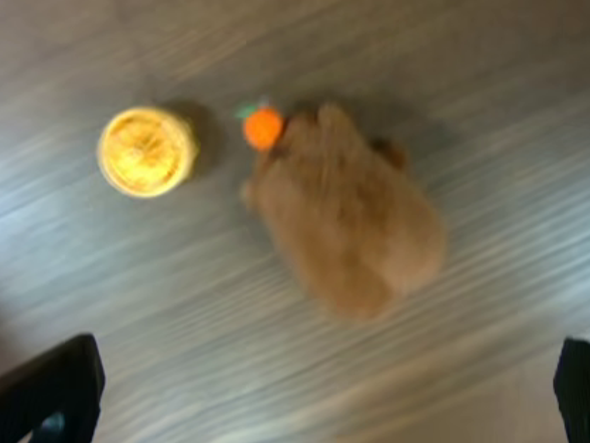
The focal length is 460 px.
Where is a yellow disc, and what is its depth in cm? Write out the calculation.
Location: (146, 146)
Edges: (103, 131), (188, 173)
Size in pixels = sqrt((188 - 103)^2 + (173 - 131)^2) = 95 px
Real size: about 5.4 cm
Distance from the camera = focal length * real size / size in pixels = 460 * 5.4 / 95 = 26.1 cm
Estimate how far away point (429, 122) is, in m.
0.286
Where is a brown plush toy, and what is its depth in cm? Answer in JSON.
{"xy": [351, 218], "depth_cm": 21.2}
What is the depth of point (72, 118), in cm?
28.7
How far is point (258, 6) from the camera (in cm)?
27.7
